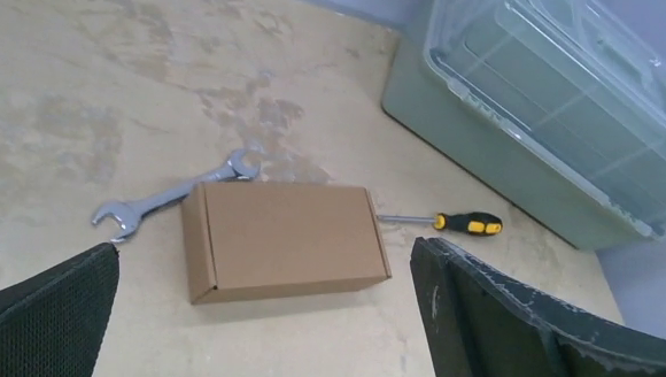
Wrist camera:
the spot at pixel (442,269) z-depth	14.0 cm.
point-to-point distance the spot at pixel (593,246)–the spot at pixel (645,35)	35.7 cm.
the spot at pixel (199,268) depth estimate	39.5 cm.
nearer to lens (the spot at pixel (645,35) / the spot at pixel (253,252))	The spot at pixel (253,252).
